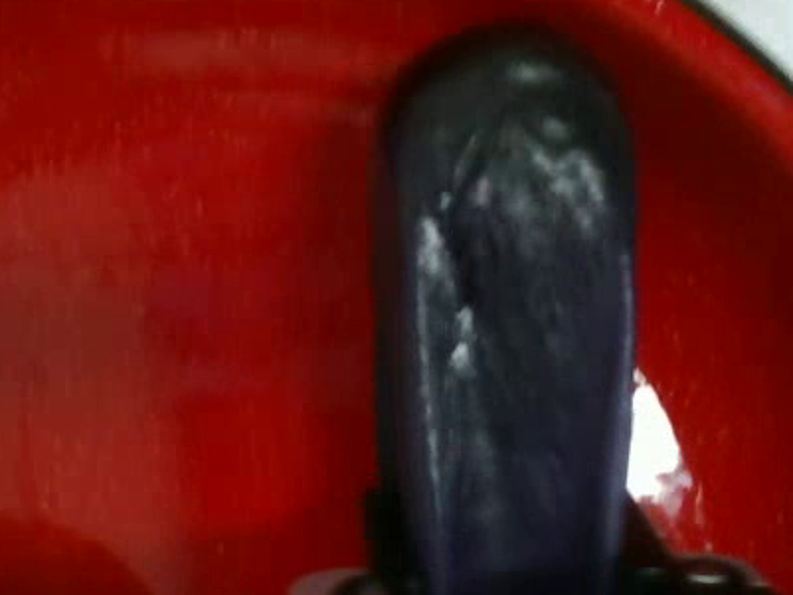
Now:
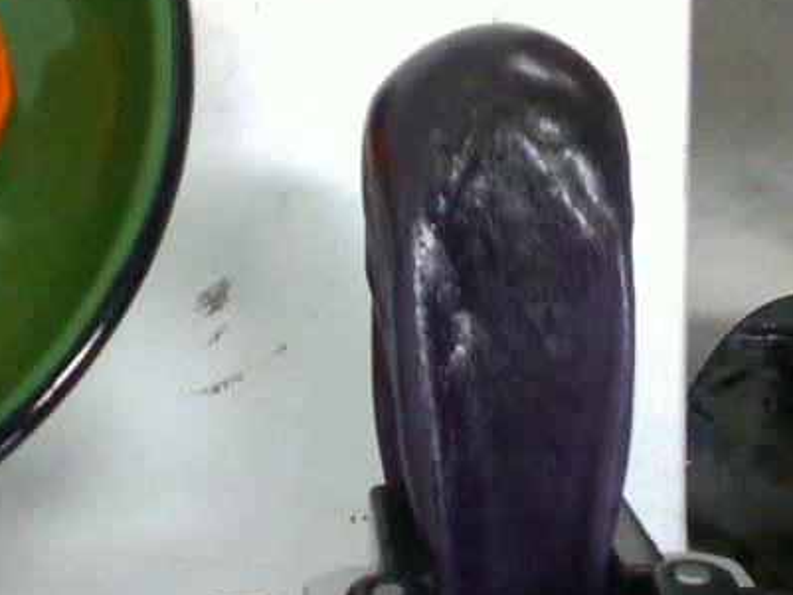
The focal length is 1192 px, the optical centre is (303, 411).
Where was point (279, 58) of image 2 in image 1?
out of view
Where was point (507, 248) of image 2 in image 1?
moved
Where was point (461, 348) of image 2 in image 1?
moved
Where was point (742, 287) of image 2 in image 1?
out of view
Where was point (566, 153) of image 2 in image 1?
moved
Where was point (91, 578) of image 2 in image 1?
out of view
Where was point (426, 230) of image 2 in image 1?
moved
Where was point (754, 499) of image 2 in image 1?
out of view
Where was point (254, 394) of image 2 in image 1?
out of view
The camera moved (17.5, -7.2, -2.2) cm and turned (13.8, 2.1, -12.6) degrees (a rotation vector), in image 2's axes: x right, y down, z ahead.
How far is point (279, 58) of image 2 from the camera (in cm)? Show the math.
In image 1: out of view, so can't triangulate
Depth ≈ 27.6 cm
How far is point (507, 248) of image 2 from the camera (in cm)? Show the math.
In image 1: it moved, so can't triangulate
Depth ≈ 15.9 cm
